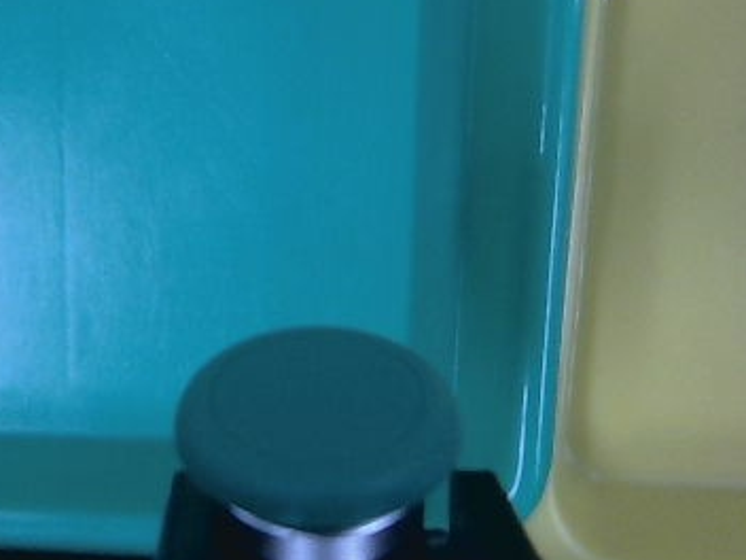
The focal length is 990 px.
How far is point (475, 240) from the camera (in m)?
0.252
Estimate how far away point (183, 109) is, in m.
0.257
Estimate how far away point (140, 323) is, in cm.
26.7
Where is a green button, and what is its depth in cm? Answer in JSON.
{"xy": [314, 429], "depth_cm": 13.2}
